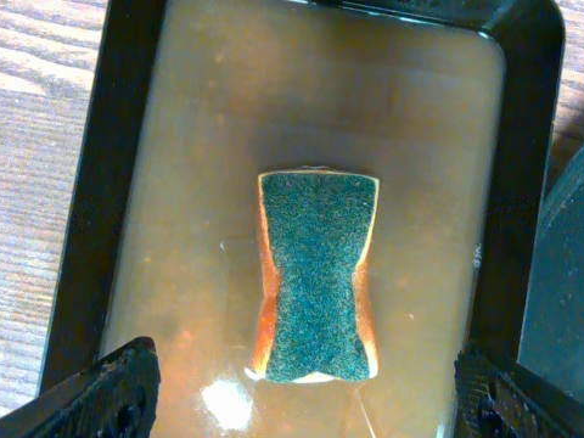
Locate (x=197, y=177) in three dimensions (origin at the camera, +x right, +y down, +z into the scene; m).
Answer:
(-0.045, -0.020, 0.194)

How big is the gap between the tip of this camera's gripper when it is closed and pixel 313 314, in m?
0.070

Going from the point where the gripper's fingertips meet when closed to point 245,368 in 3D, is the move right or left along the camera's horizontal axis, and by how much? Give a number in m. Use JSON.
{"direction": "left", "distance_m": 0.026}

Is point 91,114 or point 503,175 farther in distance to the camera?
point 503,175

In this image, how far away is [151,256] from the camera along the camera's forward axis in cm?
19.4

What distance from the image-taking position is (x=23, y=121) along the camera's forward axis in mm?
200

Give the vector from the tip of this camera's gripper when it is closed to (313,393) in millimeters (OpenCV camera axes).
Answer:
(7, 51, 96)

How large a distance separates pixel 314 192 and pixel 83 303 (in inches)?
4.30

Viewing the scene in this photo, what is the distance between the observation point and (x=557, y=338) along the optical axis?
0.622 feet

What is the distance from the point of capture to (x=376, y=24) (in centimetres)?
19.6

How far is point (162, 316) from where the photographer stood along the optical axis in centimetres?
19.3

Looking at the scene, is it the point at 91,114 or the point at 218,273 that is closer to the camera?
the point at 91,114

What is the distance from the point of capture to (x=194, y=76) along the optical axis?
196mm

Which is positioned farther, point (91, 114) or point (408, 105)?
point (408, 105)

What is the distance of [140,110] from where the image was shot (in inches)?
7.49

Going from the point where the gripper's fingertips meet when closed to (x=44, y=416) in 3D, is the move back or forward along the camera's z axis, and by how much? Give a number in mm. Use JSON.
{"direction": "back", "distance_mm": 35}

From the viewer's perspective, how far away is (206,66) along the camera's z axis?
19.6 centimetres

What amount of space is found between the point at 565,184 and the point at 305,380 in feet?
0.486

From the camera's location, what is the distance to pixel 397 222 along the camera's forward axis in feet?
0.631

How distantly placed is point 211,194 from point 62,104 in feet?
0.285

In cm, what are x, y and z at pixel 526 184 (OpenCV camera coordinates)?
(10.2, -1.5, 16.7)

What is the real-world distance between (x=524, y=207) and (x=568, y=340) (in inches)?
3.13

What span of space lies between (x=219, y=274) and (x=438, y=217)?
111 mm

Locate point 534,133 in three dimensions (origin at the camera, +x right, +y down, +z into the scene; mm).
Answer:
(105, -37, 166)

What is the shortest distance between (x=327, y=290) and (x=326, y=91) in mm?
97
